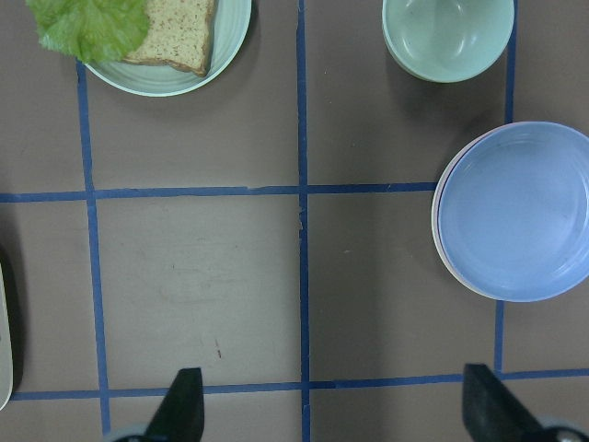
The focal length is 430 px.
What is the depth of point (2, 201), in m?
0.481
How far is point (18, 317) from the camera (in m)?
0.497
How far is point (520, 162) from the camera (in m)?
0.493
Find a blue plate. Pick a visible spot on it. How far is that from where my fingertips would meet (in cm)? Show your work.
Where the fingertips would meet: at (330, 375), depth: about 16.0 cm
Blue plate: at (513, 211), depth: about 50.4 cm
Forward = object depth - fingertip depth = 50.4 - 16.0 = 34.4 cm
Right of the fingertips: about 24.4 cm
Down from the fingertips: about -7.1 cm
Total distance = sqrt(forward^2 + right^2 + down^2) = sqrt(34.4^2 + 24.4^2 + (-7.1)^2) = 42.8 cm
